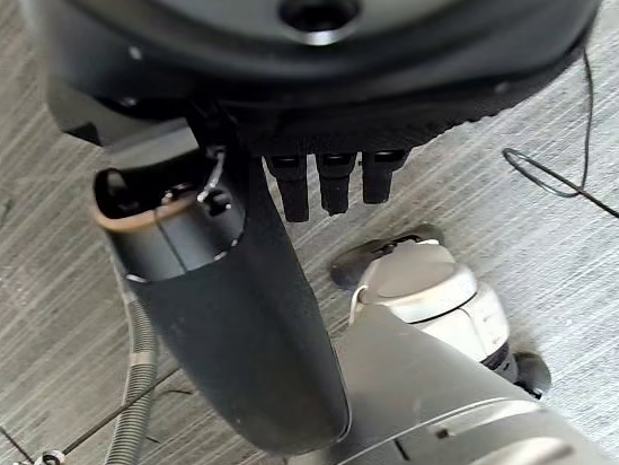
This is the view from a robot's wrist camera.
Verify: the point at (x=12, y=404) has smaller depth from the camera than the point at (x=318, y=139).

no

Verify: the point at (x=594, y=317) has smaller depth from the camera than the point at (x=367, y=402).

no

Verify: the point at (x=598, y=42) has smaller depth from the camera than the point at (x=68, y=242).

yes

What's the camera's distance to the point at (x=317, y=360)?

approximately 4.0 inches

